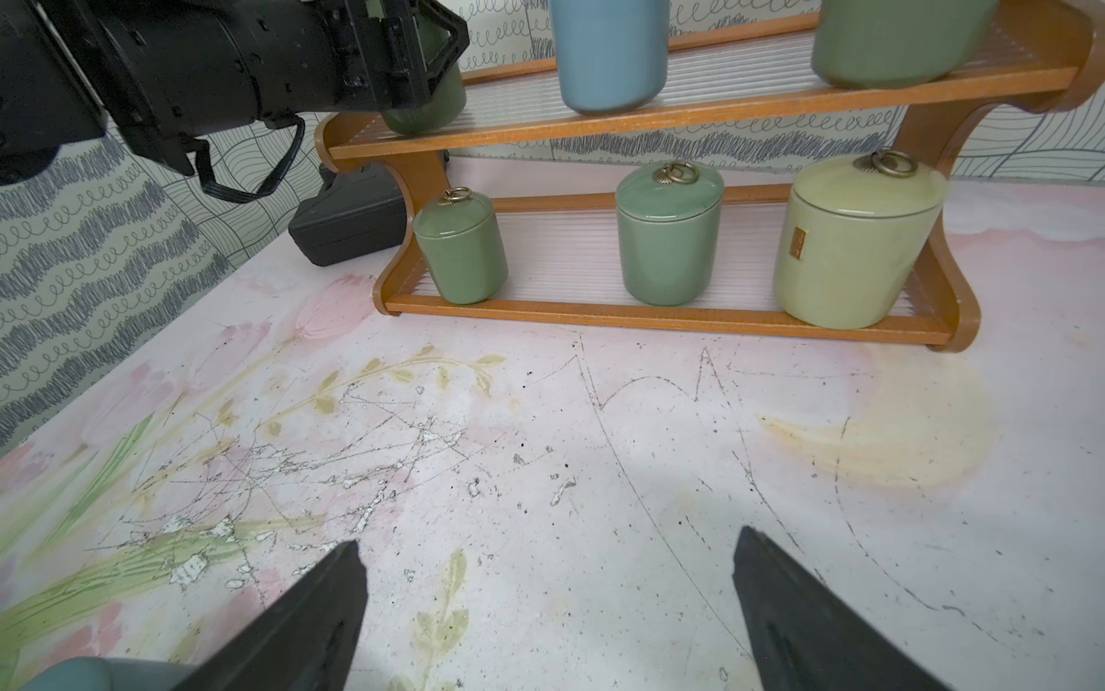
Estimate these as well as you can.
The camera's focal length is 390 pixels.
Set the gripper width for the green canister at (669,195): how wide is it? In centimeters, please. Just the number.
7.5

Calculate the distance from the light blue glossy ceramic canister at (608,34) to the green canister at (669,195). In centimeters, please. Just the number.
10.2

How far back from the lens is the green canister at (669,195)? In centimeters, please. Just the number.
27.9

